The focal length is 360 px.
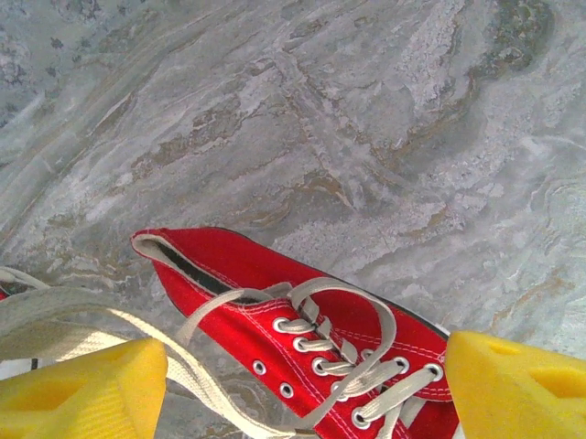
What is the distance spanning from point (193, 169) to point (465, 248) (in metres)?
0.226

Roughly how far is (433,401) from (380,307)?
0.169ft

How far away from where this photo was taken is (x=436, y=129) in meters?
0.278

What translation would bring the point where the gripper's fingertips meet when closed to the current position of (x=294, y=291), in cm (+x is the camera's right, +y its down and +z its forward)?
(-0.3, 0.2, 9.2)

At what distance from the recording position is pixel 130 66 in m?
0.393

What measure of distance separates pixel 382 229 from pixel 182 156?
0.619 feet

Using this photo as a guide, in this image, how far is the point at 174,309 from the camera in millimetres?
266

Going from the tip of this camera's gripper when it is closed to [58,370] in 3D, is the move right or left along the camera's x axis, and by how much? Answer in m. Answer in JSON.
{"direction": "left", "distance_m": 0.051}

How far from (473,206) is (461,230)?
21 mm

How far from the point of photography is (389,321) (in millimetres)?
194

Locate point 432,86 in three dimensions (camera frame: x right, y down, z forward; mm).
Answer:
(112, -111, 295)

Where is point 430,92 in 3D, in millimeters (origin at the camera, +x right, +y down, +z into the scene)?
(109, -104, 293)

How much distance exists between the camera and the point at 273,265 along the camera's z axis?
0.224 meters

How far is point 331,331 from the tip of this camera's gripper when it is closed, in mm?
96

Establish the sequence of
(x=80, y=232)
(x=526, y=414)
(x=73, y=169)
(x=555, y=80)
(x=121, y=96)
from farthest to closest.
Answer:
(x=121, y=96) → (x=73, y=169) → (x=80, y=232) → (x=555, y=80) → (x=526, y=414)

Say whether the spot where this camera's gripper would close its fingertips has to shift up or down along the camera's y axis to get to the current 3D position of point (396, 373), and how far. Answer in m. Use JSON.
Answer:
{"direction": "down", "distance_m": 0.043}

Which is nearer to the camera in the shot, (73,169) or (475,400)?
(475,400)

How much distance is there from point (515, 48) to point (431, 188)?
5.82 inches

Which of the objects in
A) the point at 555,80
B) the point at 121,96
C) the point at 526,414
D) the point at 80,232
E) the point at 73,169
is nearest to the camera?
the point at 526,414

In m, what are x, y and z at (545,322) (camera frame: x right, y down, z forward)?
(0.147, 0.061, 0.211)

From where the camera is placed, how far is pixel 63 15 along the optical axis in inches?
16.00

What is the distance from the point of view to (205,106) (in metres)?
0.343

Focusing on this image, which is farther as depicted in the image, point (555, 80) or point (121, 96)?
point (121, 96)

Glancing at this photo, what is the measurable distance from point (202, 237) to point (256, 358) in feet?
0.278

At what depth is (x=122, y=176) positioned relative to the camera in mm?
331

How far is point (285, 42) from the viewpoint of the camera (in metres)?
0.355
